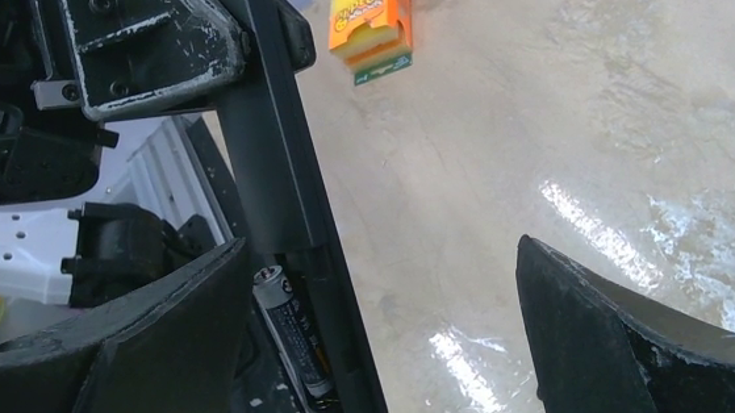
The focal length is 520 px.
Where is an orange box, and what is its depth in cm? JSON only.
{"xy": [374, 11], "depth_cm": 50.8}
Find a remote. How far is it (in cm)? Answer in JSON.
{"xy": [279, 194], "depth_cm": 14.6}
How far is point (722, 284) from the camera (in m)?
0.310
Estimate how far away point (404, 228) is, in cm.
44.4
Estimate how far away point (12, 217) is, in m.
0.392
